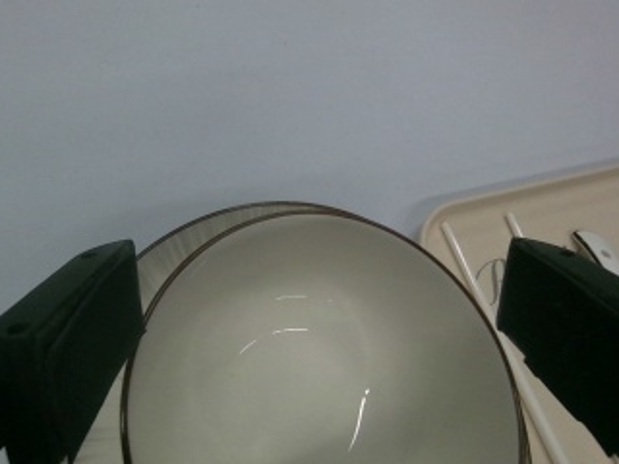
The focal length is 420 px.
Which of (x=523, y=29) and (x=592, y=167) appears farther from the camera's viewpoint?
(x=523, y=29)

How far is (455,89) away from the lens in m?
0.304

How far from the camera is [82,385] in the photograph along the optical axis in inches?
2.60

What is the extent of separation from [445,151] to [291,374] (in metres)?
0.173

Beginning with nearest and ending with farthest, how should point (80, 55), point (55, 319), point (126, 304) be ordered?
point (55, 319)
point (126, 304)
point (80, 55)

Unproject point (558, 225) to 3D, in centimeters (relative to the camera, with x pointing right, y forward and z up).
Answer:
(15.3, 26.9, 0.4)

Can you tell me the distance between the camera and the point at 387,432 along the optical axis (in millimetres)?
173

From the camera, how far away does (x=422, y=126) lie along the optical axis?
0.280 meters

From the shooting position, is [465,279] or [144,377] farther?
[465,279]

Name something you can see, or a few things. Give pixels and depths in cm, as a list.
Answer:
- bowl [318, 339]: 19.4 cm

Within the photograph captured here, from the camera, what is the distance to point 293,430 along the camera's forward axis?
0.594ft

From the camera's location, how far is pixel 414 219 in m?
0.247

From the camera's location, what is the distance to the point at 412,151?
0.268m

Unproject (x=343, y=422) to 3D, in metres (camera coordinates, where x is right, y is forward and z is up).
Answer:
(0.015, 0.187, -0.084)

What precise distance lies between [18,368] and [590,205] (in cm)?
32.2

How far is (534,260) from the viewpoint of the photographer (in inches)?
3.45

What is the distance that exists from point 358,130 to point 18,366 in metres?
0.236

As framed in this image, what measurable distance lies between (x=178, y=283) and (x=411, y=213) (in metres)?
0.160
